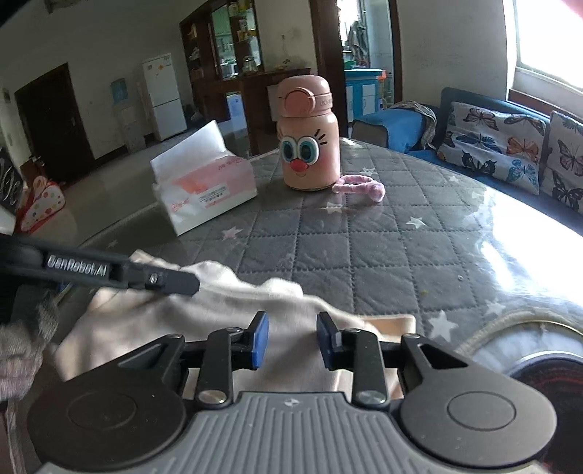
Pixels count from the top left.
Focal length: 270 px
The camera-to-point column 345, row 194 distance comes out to 0.3 metres.
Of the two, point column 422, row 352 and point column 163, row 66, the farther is point column 163, row 66.
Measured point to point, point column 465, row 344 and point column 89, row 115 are 5.1 metres apart.
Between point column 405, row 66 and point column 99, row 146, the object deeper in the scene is point column 99, row 146.
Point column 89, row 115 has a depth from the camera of 3.1 metres.
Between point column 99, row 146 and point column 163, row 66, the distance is 1.7 metres.
